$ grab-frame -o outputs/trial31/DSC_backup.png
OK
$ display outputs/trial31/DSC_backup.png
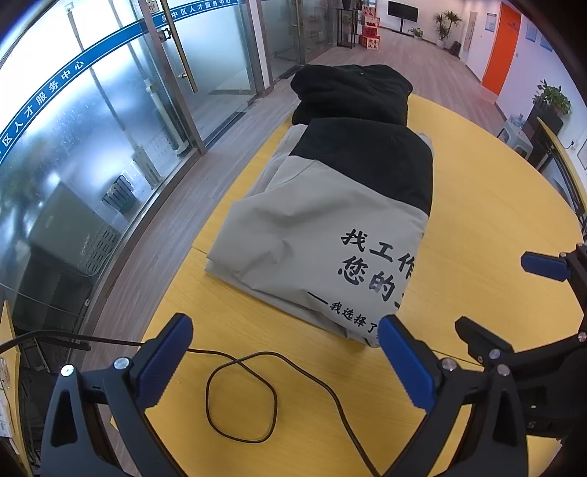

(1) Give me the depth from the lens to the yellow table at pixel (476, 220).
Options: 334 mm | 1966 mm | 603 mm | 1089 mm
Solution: 334 mm
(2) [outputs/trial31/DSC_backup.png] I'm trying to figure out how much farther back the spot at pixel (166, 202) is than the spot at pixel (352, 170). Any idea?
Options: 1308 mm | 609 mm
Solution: 1308 mm
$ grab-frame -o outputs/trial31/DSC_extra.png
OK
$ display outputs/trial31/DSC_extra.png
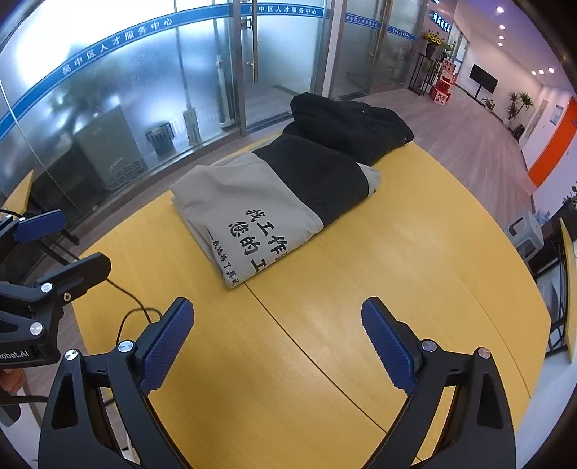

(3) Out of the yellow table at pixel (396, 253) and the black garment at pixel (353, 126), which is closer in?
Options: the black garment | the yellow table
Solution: the yellow table
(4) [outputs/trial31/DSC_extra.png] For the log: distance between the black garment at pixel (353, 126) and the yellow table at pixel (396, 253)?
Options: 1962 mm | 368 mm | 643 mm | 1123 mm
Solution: 368 mm
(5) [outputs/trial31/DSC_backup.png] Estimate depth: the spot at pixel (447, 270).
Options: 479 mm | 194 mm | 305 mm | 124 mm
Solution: 305 mm
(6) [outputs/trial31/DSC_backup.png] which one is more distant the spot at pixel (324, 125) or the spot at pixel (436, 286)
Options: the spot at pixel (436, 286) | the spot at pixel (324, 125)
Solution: the spot at pixel (324, 125)
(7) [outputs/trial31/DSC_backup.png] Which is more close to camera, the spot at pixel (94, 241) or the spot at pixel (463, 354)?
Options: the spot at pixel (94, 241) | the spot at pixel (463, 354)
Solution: the spot at pixel (463, 354)
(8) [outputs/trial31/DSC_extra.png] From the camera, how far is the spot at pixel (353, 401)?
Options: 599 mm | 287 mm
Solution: 287 mm
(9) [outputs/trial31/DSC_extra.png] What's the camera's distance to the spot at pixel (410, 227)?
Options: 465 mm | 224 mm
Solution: 465 mm
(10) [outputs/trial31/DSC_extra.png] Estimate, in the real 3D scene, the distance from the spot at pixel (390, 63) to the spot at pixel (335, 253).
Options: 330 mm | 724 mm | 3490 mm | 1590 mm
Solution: 3490 mm
